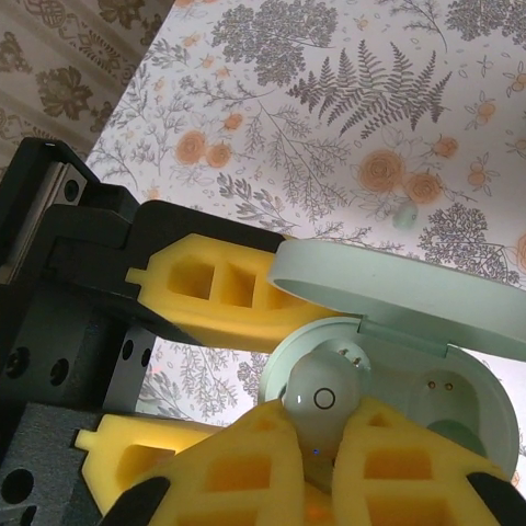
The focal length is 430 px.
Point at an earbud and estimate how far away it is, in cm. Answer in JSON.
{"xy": [323, 388], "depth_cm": 8.2}
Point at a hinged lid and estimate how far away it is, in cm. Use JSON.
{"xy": [431, 307], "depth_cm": 6.7}
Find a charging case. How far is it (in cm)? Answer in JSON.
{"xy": [409, 323], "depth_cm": 9.7}
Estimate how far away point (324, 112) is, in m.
0.412
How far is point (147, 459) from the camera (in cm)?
9.2
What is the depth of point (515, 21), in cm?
36.1
